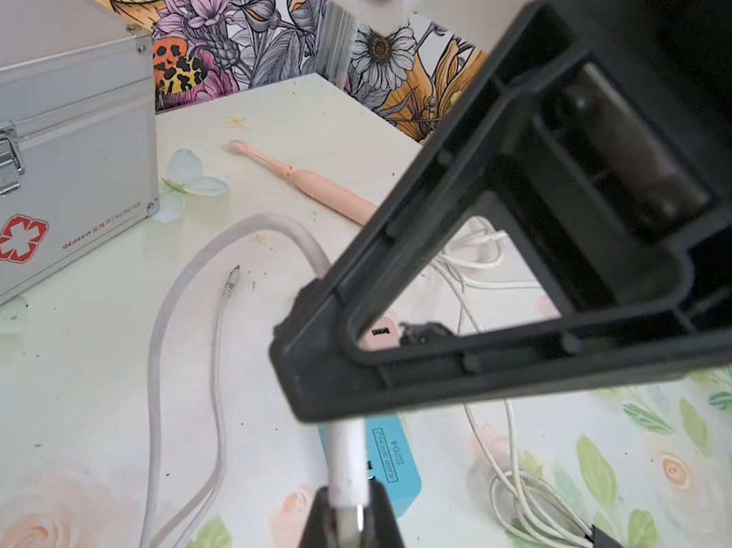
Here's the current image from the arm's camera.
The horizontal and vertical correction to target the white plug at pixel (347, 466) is 0.2cm to the left and 1.6cm up.
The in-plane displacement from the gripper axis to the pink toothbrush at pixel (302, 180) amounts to 5.8cm to the left and 8.1cm down.
